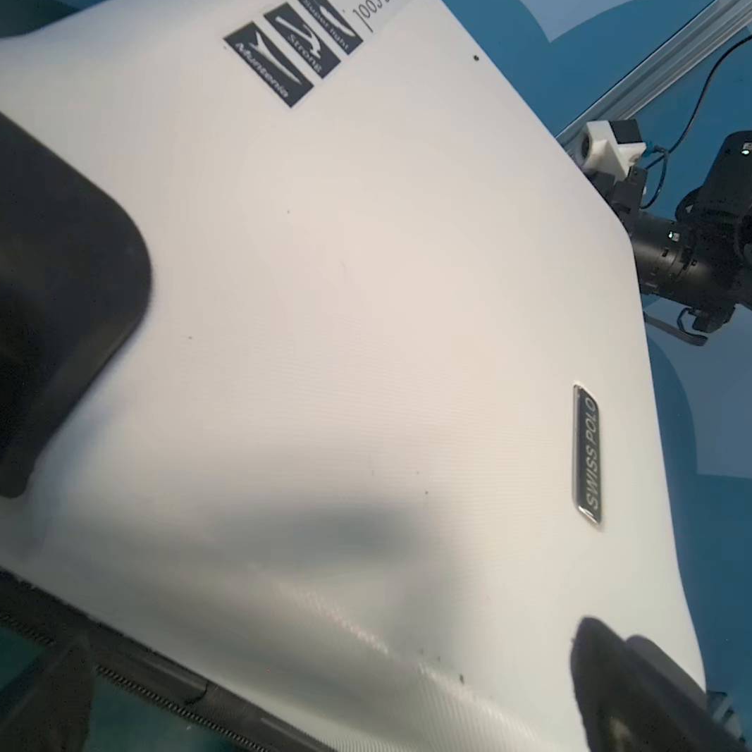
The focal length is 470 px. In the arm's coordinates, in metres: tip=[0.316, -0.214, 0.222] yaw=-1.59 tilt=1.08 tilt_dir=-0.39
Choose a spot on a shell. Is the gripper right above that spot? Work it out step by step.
Shell: pixel (358, 273)
Spot straight below the gripper: (308, 630)
Offset right in the image ≈ 0.012 m
Offset up in the image ≈ 0.088 m
Image right, in the arm's axes = (cos(yaw), sin(yaw)) = (cos(-1.59), sin(-1.59)) = (-0.019, -1.000)
Image up, in the arm's axes = (-sin(yaw), cos(yaw)) = (1.000, -0.019)
Move = offset right × image right + offset up × image up = 0.012 × (-0.019, -1.000) + 0.088 × (1.000, -0.019) = (0.088, -0.014) m
New position = tip + move = (0.316, -0.214) + (0.088, -0.014) = (0.404, -0.228) m
Distance to move = √(0.088² + (-0.014)²) = 0.089 m
Lined up (within 0.02 m)? 0.089 ≥ 0.02, so no
